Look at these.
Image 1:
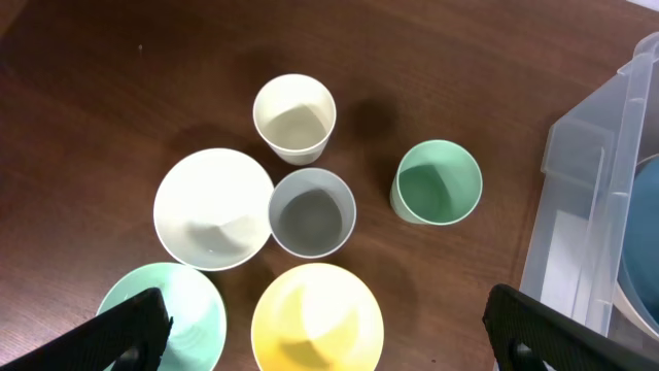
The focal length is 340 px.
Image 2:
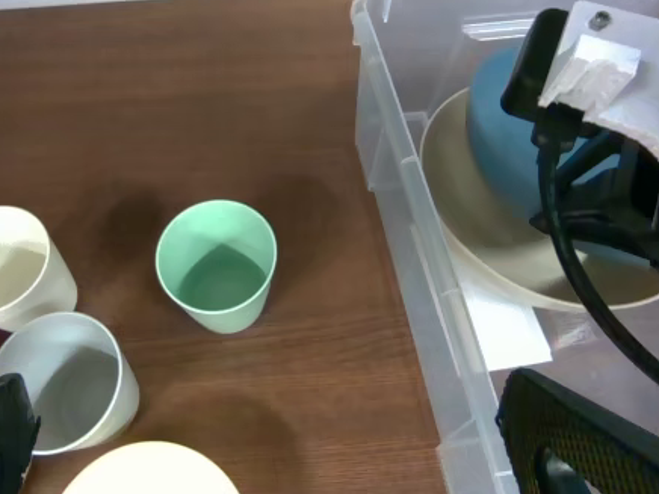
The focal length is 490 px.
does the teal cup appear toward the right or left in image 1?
Right.
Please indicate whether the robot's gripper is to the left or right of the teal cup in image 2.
Right.
